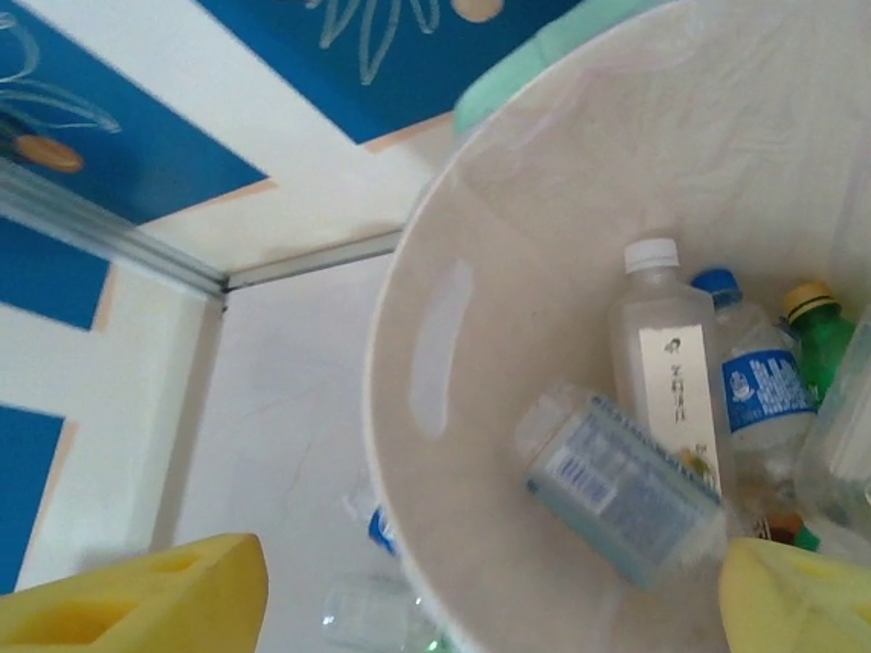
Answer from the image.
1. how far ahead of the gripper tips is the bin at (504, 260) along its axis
22.6 centimeters
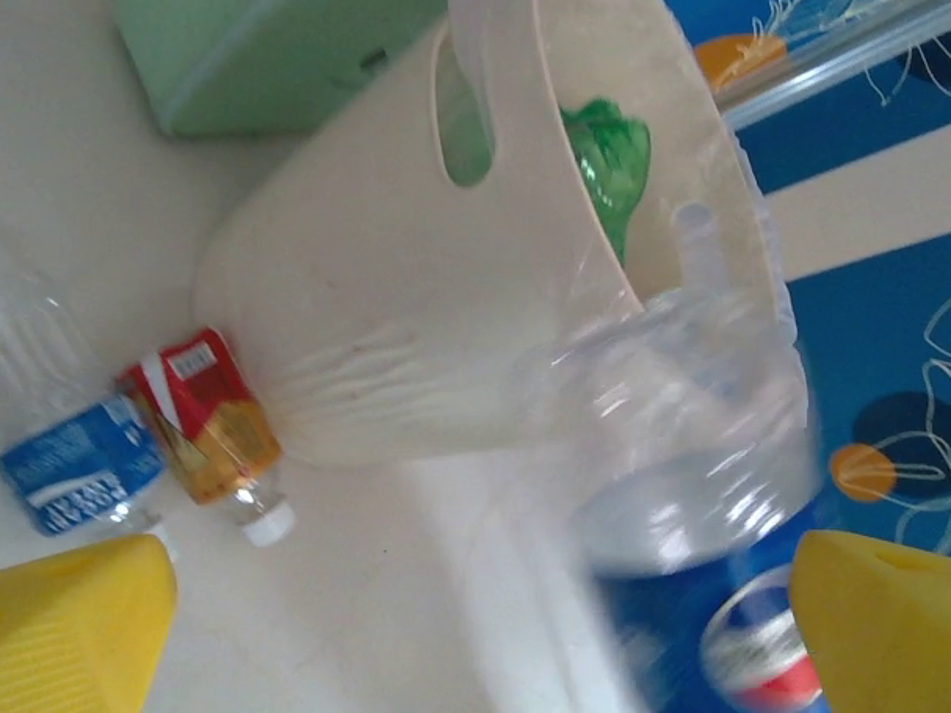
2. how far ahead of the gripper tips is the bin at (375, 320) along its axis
19.6 centimeters
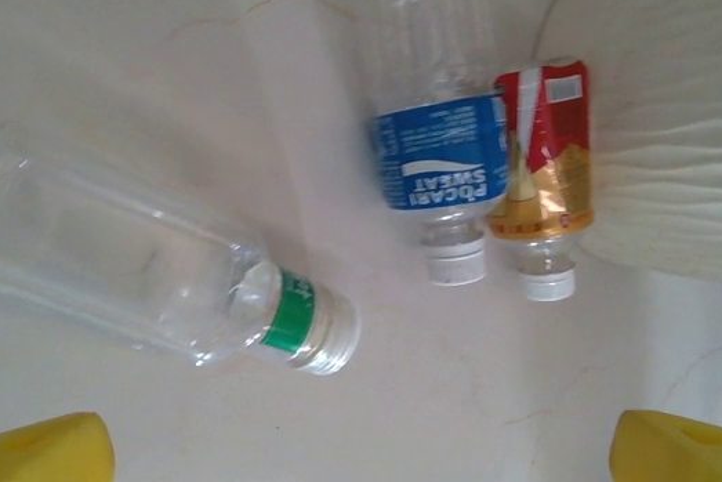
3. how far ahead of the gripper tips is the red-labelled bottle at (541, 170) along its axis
19.9 centimeters
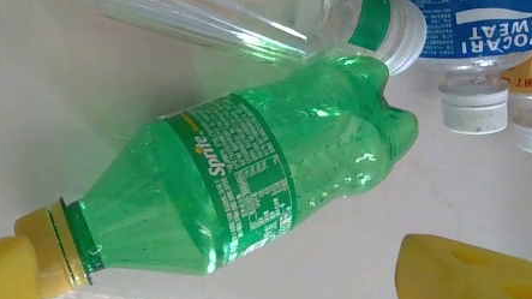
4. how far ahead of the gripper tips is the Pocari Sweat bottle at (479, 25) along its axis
12.9 centimeters
